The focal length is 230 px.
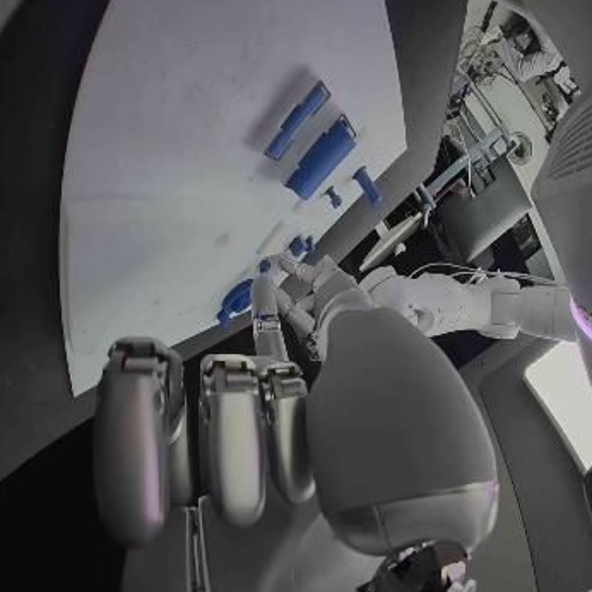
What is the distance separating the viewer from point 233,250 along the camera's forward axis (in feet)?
0.83

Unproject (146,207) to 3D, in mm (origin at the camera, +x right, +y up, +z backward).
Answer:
(-96, 48, -130)

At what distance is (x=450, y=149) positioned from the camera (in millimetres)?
1853

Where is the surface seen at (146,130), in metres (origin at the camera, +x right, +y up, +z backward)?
(-0.076, 0.069, -0.094)

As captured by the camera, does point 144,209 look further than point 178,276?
No

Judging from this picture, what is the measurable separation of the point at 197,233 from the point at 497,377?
10.018ft

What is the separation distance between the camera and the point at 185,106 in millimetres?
101

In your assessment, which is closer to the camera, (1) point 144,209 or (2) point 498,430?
(1) point 144,209

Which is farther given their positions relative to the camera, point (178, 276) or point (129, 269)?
point (178, 276)

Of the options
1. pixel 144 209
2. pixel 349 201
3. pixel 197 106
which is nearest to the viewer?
pixel 197 106

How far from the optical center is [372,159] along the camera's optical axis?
0.955ft

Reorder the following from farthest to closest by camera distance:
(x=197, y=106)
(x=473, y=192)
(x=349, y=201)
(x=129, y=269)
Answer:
(x=473, y=192)
(x=349, y=201)
(x=129, y=269)
(x=197, y=106)

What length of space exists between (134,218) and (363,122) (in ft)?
0.71

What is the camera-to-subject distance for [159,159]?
0.372ft

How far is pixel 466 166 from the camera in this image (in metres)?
1.10

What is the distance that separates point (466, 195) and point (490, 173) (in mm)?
212

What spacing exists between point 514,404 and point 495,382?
0.43 m

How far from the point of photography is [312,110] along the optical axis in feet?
0.46

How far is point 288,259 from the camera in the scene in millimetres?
344

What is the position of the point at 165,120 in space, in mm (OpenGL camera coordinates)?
(-68, 74, -98)

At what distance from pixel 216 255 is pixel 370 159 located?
221 millimetres

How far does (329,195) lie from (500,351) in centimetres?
318.2

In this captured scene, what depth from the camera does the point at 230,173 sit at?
0.537 feet
